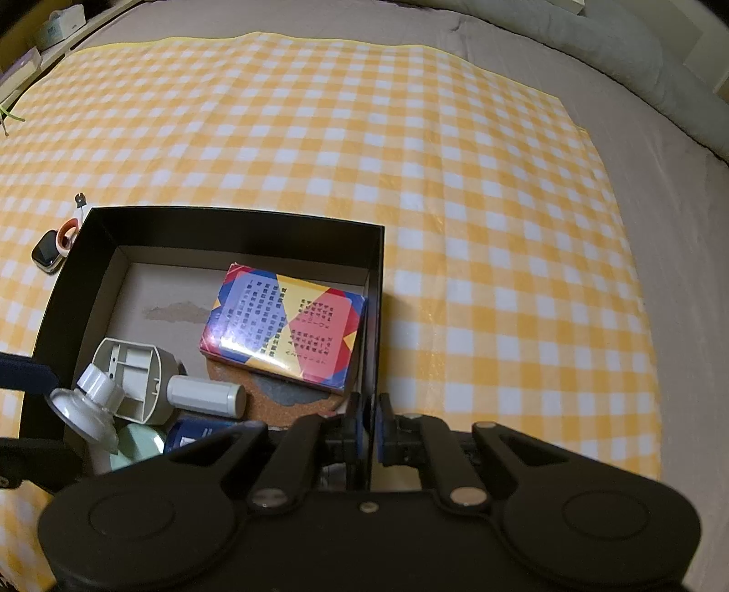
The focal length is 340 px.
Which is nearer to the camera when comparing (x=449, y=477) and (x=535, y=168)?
(x=449, y=477)

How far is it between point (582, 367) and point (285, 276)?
0.245 meters

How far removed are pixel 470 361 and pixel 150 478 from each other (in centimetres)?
21.0

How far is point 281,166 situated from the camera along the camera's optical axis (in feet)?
0.909

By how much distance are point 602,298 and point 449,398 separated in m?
0.194

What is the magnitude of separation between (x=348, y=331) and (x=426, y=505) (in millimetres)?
146

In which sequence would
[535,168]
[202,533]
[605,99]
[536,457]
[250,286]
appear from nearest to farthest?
[202,533], [536,457], [250,286], [535,168], [605,99]

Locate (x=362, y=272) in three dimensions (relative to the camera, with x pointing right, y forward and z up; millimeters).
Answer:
(-6, 217, 28)

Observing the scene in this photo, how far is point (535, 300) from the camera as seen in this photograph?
25.8cm

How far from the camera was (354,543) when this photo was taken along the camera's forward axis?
0.045 metres

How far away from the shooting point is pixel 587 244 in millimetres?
298

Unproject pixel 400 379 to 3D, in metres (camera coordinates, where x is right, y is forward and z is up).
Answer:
(0.018, 0.219, -0.042)

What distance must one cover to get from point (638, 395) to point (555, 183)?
0.812 feet

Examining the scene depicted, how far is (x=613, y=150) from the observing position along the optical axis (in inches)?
15.85

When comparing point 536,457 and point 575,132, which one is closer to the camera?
point 536,457

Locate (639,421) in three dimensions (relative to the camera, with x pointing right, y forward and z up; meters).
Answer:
(0.247, 0.229, -0.098)

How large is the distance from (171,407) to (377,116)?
0.332m

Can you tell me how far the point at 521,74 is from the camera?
0.444 metres

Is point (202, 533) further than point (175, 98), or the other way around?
point (175, 98)

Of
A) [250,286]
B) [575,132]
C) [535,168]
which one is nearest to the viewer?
[250,286]

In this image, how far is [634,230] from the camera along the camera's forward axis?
0.331 m

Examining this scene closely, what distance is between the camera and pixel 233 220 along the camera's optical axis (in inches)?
7.16

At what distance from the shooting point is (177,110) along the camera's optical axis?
11.83 inches
